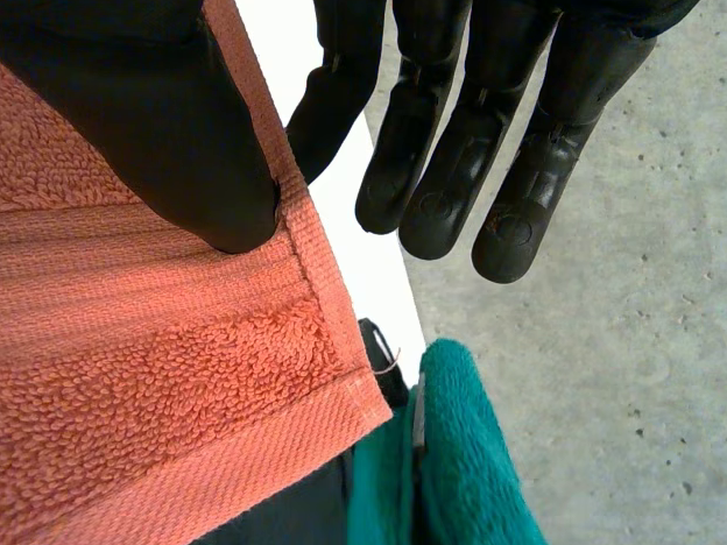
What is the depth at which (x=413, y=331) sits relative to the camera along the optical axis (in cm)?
51.9

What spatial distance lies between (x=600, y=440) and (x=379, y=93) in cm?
46.3

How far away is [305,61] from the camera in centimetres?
39.5

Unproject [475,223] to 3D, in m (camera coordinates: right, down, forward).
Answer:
(0.125, -0.055, 0.512)

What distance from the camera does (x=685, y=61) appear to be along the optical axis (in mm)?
421

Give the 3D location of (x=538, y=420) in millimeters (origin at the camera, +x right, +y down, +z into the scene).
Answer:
(203, 172, 530)

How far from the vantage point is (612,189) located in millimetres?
461

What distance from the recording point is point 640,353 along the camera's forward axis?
0.480 meters

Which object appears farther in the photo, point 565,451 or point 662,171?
point 565,451

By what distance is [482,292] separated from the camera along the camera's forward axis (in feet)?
1.719

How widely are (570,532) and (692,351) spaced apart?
25.8cm

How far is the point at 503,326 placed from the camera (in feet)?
1.717

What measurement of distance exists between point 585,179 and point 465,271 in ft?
0.514

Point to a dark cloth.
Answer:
(286, 519)

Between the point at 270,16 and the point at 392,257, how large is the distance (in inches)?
10.32

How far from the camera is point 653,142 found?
1.447 feet
